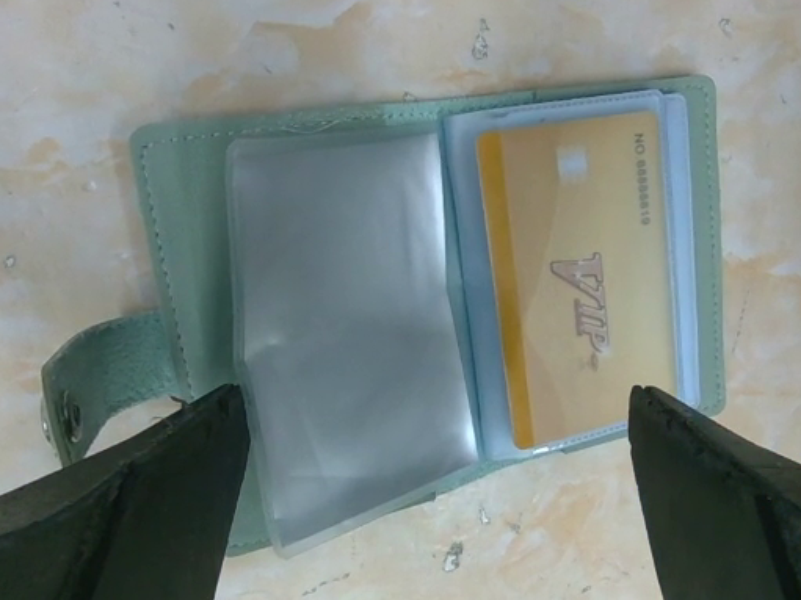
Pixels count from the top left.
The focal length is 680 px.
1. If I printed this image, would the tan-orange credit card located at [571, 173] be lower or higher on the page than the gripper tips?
higher
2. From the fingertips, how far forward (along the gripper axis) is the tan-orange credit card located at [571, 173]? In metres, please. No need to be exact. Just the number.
0.06
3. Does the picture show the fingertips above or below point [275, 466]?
above
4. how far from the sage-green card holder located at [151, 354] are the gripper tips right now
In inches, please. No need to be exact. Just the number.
3
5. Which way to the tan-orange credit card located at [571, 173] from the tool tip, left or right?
right
